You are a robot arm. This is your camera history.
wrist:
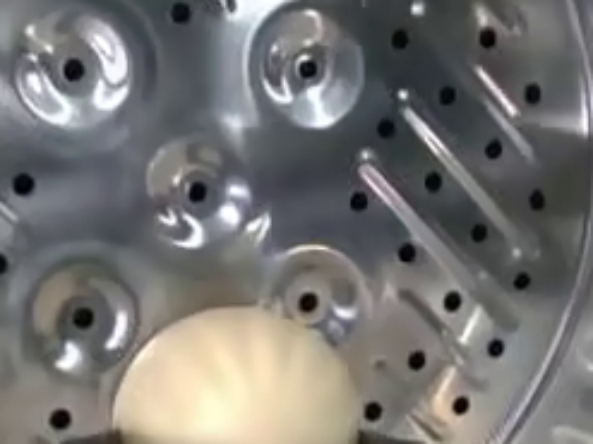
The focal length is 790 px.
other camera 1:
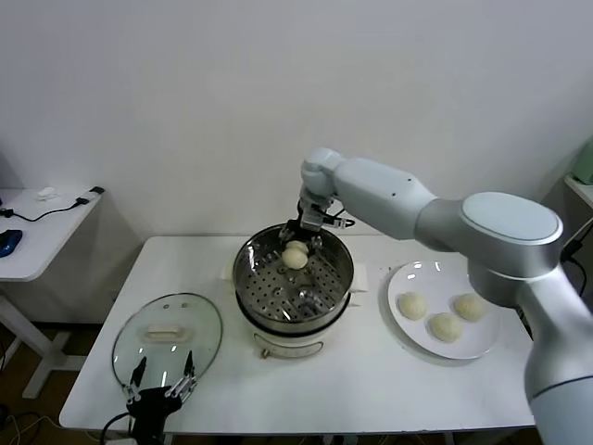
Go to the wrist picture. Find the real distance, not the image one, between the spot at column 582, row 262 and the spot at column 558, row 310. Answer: 18 millimetres
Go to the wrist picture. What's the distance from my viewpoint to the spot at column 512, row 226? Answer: 273 millimetres
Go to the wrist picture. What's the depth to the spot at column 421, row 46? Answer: 259 millimetres
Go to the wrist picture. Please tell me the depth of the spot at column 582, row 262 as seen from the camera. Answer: 278 millimetres
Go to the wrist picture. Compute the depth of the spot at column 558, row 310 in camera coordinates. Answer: 277 millimetres
